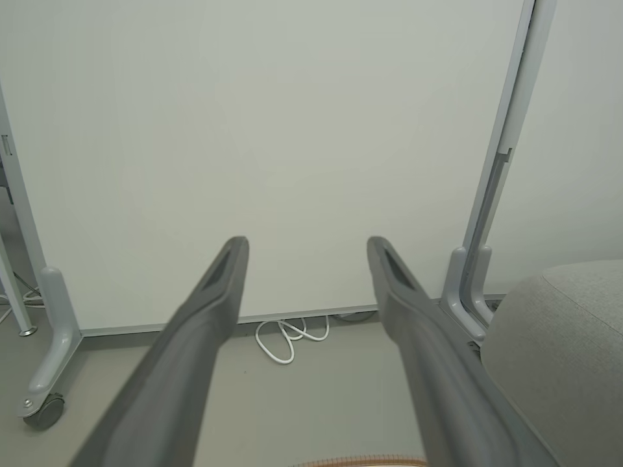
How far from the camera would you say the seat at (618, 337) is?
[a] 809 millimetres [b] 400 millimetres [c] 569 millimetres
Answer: [b] 400 millimetres
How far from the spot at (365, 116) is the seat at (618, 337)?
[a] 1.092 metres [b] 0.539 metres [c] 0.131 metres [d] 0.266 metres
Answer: [b] 0.539 metres
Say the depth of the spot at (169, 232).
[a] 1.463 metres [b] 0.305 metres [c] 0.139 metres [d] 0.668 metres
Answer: [d] 0.668 metres
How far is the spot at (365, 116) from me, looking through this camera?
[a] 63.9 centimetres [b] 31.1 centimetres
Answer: [a] 63.9 centimetres
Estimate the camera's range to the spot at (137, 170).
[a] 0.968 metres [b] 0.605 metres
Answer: [b] 0.605 metres
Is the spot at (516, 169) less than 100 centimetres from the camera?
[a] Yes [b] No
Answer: [a] Yes
